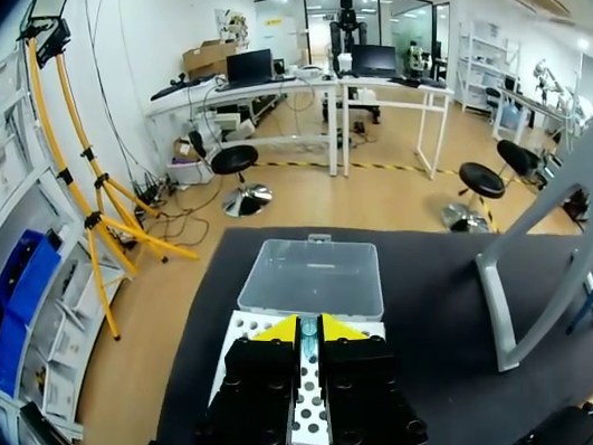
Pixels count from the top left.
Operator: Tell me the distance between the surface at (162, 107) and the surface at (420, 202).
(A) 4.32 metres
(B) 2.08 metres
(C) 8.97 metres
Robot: B
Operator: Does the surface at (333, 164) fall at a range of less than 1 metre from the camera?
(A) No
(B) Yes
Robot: A
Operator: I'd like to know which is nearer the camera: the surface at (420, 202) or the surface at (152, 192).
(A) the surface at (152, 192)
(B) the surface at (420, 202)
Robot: B
